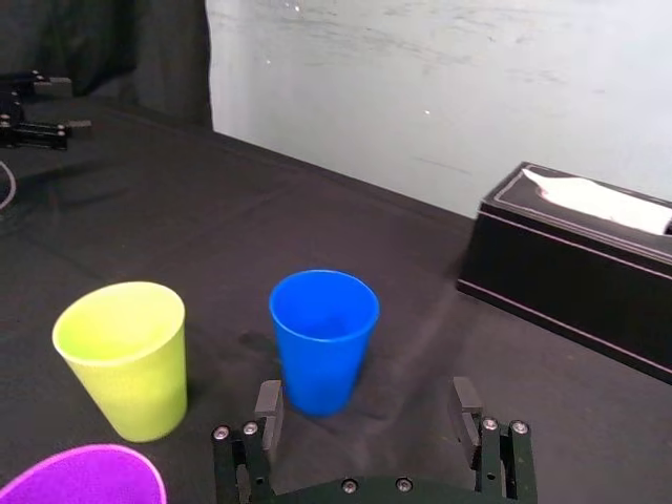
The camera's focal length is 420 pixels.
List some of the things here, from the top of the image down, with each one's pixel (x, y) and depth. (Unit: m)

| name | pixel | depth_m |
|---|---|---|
| black tissue box | [605, 286] | 0.313 |
| blue plastic cup | [324, 321] | 0.288 |
| yellow-green plastic cup | [124, 342] | 0.254 |
| purple plastic cup | [102, 474] | 0.168 |

